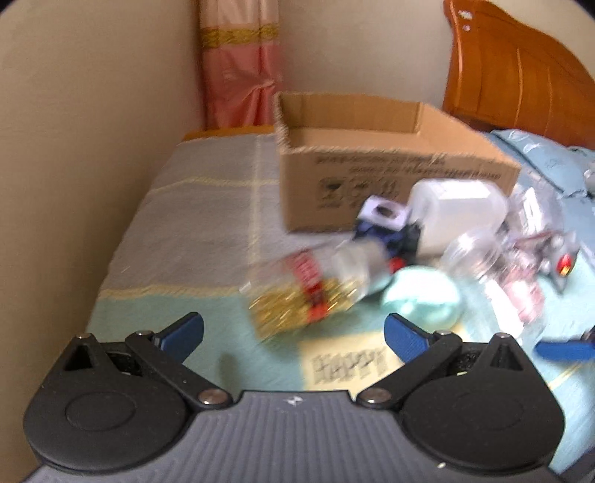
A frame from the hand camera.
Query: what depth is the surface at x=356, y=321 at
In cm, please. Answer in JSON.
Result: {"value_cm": 18}
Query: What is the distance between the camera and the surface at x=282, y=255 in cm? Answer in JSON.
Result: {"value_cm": 22}
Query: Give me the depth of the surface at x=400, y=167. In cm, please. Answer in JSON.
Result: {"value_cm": 20}
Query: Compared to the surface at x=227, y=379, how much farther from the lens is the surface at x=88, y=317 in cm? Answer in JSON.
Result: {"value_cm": 9}
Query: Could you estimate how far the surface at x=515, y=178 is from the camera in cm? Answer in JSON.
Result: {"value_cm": 22}
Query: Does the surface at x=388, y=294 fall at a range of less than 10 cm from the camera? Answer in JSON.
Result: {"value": false}
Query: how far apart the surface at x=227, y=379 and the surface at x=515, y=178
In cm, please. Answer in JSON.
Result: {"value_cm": 32}
